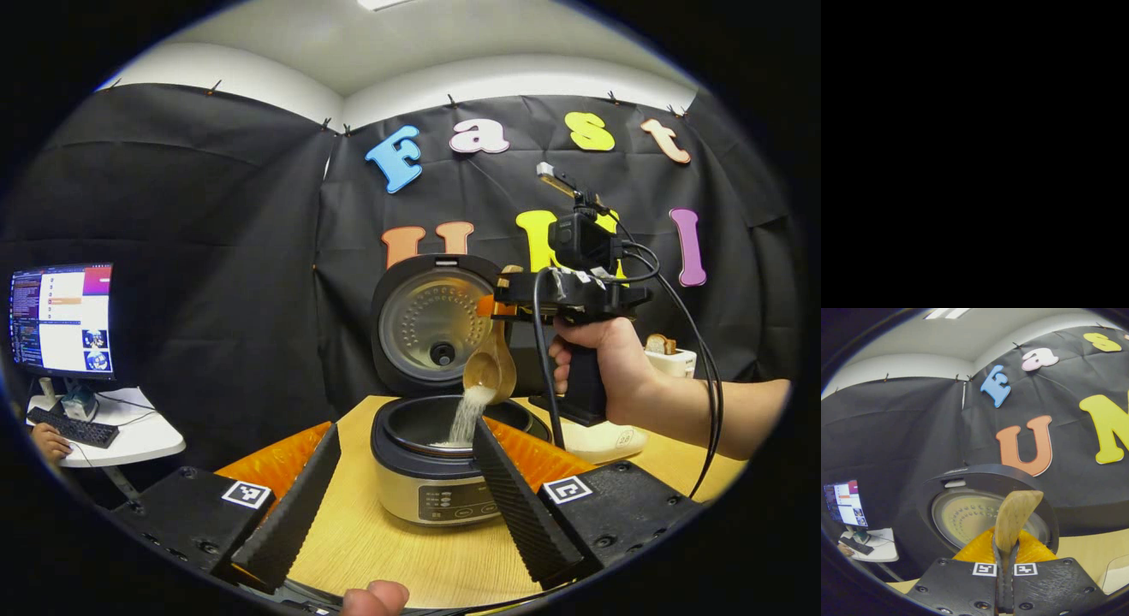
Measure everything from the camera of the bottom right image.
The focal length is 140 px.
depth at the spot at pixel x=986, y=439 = 33.9 in.
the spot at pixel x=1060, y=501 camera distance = 20.0 in.
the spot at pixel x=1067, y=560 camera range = 2.0 in.
